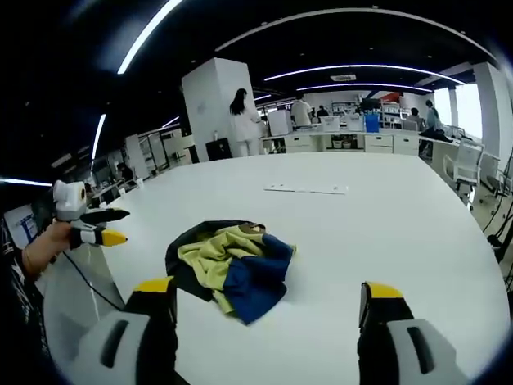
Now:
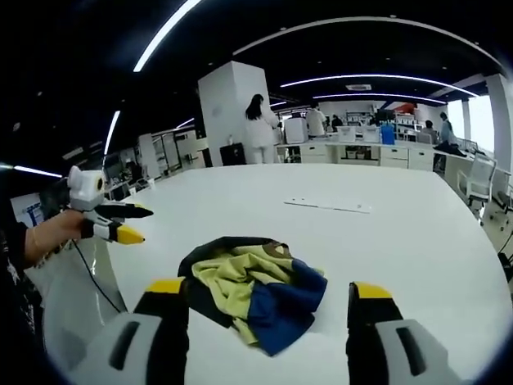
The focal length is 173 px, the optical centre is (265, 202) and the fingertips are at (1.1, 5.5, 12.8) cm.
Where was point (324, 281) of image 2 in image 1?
[290, 250]
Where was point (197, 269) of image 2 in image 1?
[182, 252]
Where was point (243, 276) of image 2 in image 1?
[222, 254]
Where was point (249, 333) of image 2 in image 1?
[226, 303]
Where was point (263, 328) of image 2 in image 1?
[238, 297]
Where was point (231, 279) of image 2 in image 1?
[212, 258]
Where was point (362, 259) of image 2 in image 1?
[337, 236]
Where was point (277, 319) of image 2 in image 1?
[251, 288]
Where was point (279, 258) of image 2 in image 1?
[252, 234]
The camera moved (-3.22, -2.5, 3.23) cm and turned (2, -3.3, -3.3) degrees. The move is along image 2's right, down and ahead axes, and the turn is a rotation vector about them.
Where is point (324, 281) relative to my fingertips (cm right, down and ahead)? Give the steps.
In image 1: (290, 250)
Lens distortion: too large to triangulate
Depth by eye ≈ 20.4 cm
Right of the camera ≈ 7.9 cm
Down from the camera ≈ 10.6 cm
Offset = (right, down, depth) − fingertips = (7.9, 10.6, 20.4) − (1.1, 5.5, 12.8) = (6.8, 5.1, 7.6) cm
Between the fingers? no
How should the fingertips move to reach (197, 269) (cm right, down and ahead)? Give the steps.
In image 1: (182, 252)
Lens distortion: too large to triangulate
Depth by eye ≈ 32.7 cm
Right of the camera ≈ -14.3 cm
Down from the camera ≈ 14.3 cm
Offset = (right, down, depth) − fingertips = (-14.3, 14.3, 32.7) − (1.1, 5.5, 12.8) = (-15.4, 8.8, 19.9) cm
Between the fingers? no
